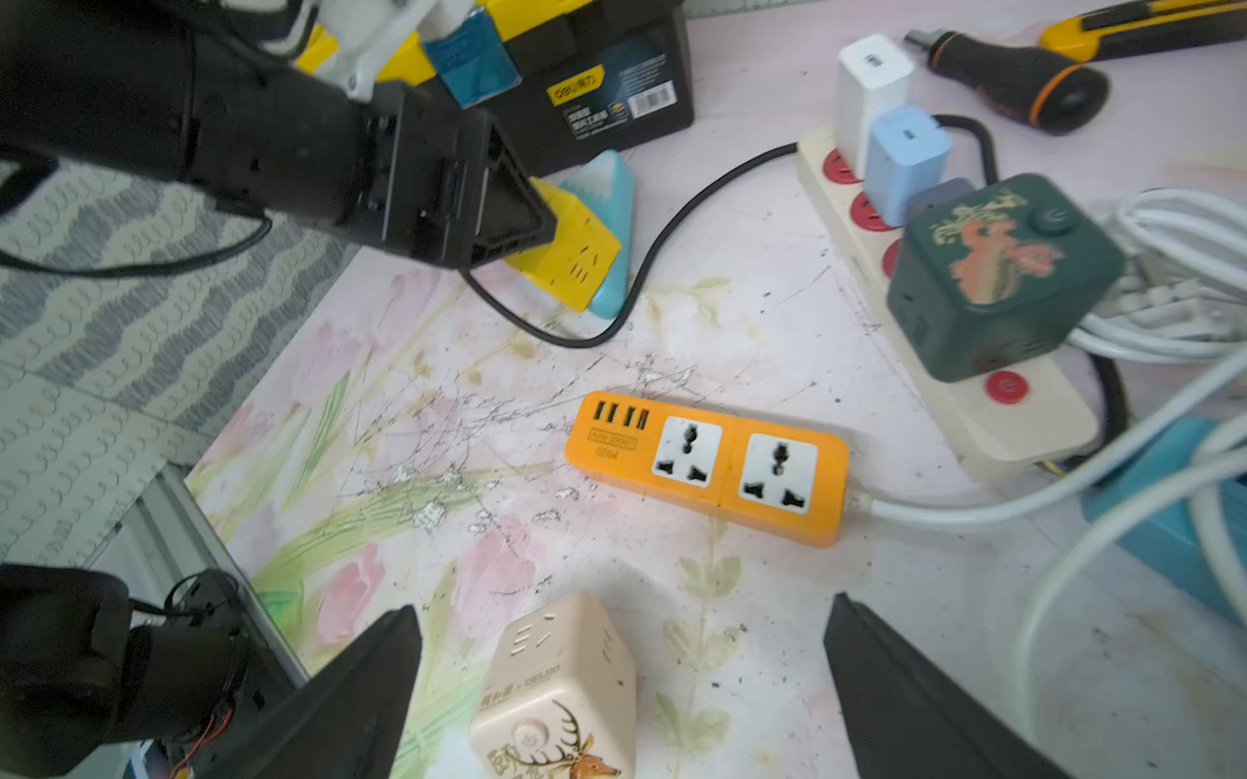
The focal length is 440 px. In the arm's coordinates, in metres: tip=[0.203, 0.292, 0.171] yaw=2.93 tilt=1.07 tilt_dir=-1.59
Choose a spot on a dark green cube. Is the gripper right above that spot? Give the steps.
Dark green cube: pixel (1007, 269)
Going straight down, the gripper lands at: (727, 663)
Offset right in the picture ≈ 0.136 m
Offset up in the picture ≈ 0.117 m
Picture right, in the arm's axes = (cos(yaw), sin(yaw)) = (cos(2.93), sin(2.93)) = (-0.978, 0.210)
Picture up, in the arm's axes = (-sin(yaw), cos(yaw)) = (-0.210, -0.978)
Move = offset right × picture right + offset up × picture up = 0.136 × (-0.978, 0.210) + 0.117 × (-0.210, -0.978) = (-0.158, -0.086) m
Goal = tip + move = (0.203, 0.292) + (-0.158, -0.086) = (0.045, 0.206) m
Length of the move = √((-0.158)² + (-0.086)²) = 0.180 m
Lined up (within 0.02 m)? 0.180 ≥ 0.02, so no
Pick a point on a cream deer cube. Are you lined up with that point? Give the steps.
Cream deer cube: pixel (559, 687)
Going straight down, the gripper lands at: (727, 663)
Offset right in the picture ≈ -0.057 m
Offset up in the picture ≈ -0.010 m
Picture right, in the arm's axes = (cos(yaw), sin(yaw)) = (cos(2.93), sin(2.93)) = (-0.978, 0.210)
Picture up, in the arm's axes = (-sin(yaw), cos(yaw)) = (-0.210, -0.978)
Move = offset right × picture right + offset up × picture up = -0.057 × (-0.978, 0.210) + (-0.010) × (-0.210, -0.978) = (0.058, -0.002) m
Goal = tip + move = (0.203, 0.292) + (0.058, -0.002) = (0.261, 0.290) m
Length of the move = √(0.058² + (-0.002)²) = 0.058 m
Lined up (within 0.02 m)? 0.058 ≥ 0.02, so no
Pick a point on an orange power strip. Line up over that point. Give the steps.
Orange power strip: pixel (707, 466)
Going straight down, the gripper lands at: (727, 663)
Offset right in the picture ≈ 0.005 m, ignoring height (the point only appears left of the landing spot because of the viewpoint)
Offset up in the picture ≈ 0.085 m
Picture right, in the arm's axes = (cos(yaw), sin(yaw)) = (cos(2.93), sin(2.93)) = (-0.978, 0.210)
Picture up, in the arm's axes = (-sin(yaw), cos(yaw)) = (-0.210, -0.978)
Move = offset right × picture right + offset up × picture up = 0.005 × (-0.978, 0.210) + 0.085 × (-0.210, -0.978) = (-0.023, -0.082) m
Goal = tip + move = (0.203, 0.292) + (-0.023, -0.082) = (0.180, 0.210) m
Length of the move = √((-0.023)² + (-0.082)²) = 0.085 m
Lined up before moving (within 0.02 m)? 0.085 ≥ 0.02, so no
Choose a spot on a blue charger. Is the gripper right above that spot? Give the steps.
Blue charger: pixel (905, 161)
Going straight down, the gripper lands at: (727, 663)
Offset right in the picture ≈ 0.131 m
Offset up in the picture ≈ 0.207 m
Picture right, in the arm's axes = (cos(yaw), sin(yaw)) = (cos(2.93), sin(2.93)) = (-0.978, 0.210)
Picture up, in the arm's axes = (-sin(yaw), cos(yaw)) = (-0.210, -0.978)
Move = offset right × picture right + offset up × picture up = 0.131 × (-0.978, 0.210) + 0.207 × (-0.210, -0.978) = (-0.172, -0.175) m
Goal = tip + move = (0.203, 0.292) + (-0.172, -0.175) = (0.031, 0.117) m
Length of the move = √((-0.172)² + (-0.175)²) = 0.245 m
Lined up (within 0.02 m)? 0.245 ≥ 0.02, so no
